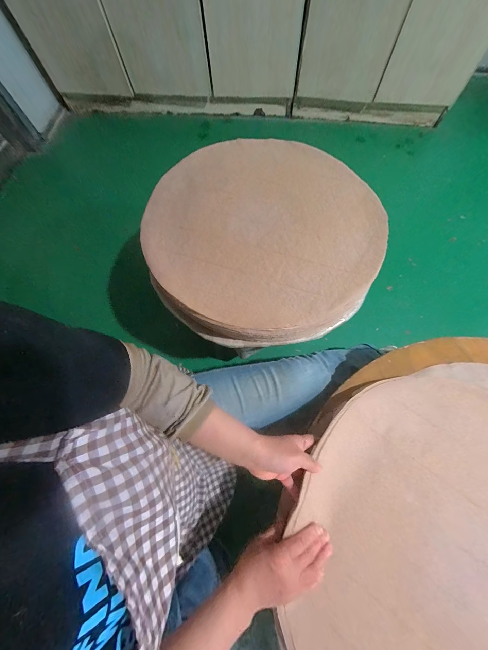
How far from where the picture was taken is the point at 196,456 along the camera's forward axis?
47.1cm

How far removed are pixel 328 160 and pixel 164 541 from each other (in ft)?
2.590

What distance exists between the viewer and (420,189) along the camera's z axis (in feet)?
3.485

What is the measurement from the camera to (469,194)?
101.8 centimetres

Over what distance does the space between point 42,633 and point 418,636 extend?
19.52 inches

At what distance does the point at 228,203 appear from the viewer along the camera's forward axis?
1.918ft

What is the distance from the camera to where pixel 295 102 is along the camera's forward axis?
1129 mm

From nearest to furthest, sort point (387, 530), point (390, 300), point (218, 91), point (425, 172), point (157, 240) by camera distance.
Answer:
1. point (387, 530)
2. point (157, 240)
3. point (390, 300)
4. point (425, 172)
5. point (218, 91)

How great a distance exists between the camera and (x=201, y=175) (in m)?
0.614

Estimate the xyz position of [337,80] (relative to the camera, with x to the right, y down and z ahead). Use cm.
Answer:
(39.4, -103.1, 104.1)

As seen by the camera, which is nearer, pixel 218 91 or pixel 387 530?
pixel 387 530

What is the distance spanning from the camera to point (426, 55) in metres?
0.925

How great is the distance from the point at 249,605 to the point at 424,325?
882 millimetres

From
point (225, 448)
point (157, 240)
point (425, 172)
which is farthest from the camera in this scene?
point (425, 172)

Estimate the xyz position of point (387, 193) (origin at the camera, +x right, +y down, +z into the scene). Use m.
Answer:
(0.637, -0.583, 1.091)

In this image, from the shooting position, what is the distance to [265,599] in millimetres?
330

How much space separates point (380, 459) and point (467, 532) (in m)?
0.150

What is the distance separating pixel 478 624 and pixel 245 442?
414 millimetres

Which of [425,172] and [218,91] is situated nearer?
[425,172]

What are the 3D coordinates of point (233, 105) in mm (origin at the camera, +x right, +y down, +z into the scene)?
(-47, -1018, 1144)

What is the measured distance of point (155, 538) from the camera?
0.774 feet

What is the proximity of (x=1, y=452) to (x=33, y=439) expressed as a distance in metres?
0.014

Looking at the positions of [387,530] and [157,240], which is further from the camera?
[157,240]
